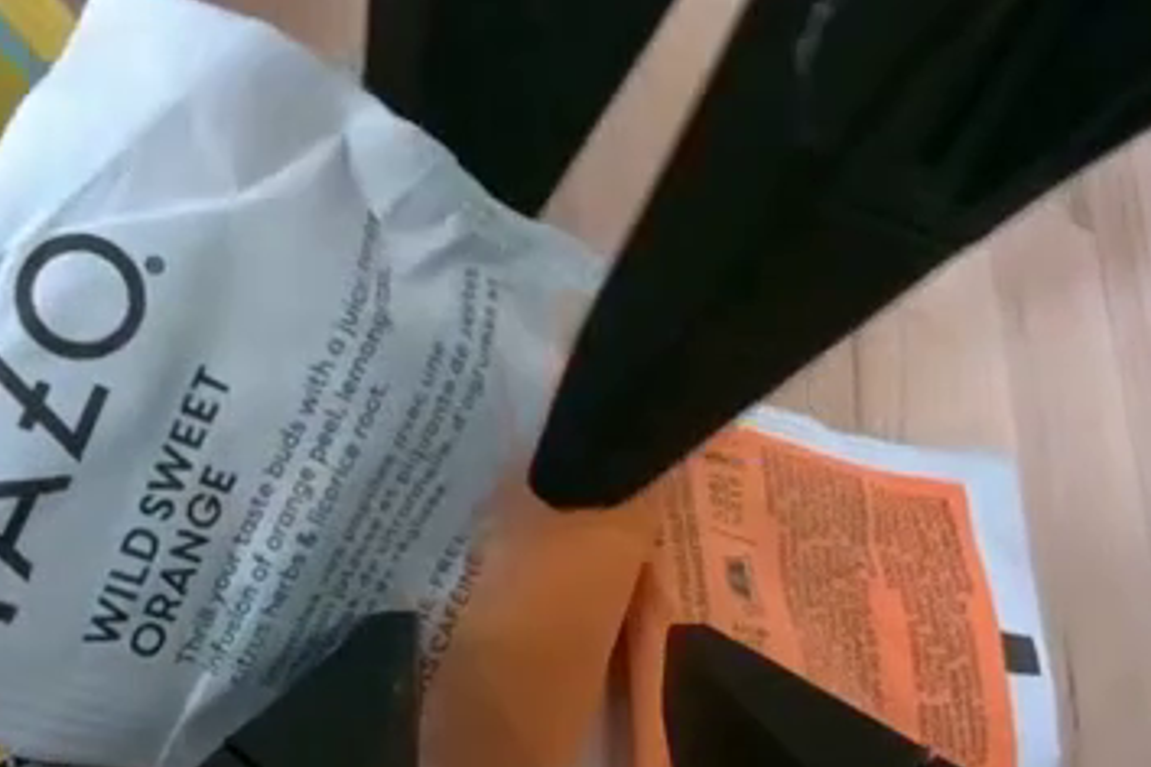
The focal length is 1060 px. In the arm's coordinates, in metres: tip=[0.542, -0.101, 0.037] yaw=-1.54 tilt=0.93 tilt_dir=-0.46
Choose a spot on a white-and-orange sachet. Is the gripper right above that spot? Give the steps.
White-and-orange sachet: at (186, 505)
Where the gripper would land: (545, 666)
Error right in the picture: about -0.042 m
Error up in the picture: about 0.006 m
Picture right, in the arm's axes = (cos(yaw), sin(yaw)) = (cos(-1.54), sin(-1.54)) = (0.031, -1.000)
Picture up, in the arm's axes = (-sin(yaw), cos(yaw)) = (1.000, 0.031)
Move = error right * picture right + error up * picture up = -0.042 * (0.031, -1.000) + 0.006 * (1.000, 0.031) = (0.005, 0.042) m
Target = tip + move = (0.542, -0.101) + (0.005, 0.042) = (0.547, -0.059) m
Distance to move = sqrt(0.005^2 + 0.042^2) = 0.042 m
Lined up (within 0.02 m)? 0.042 >= 0.02, so no
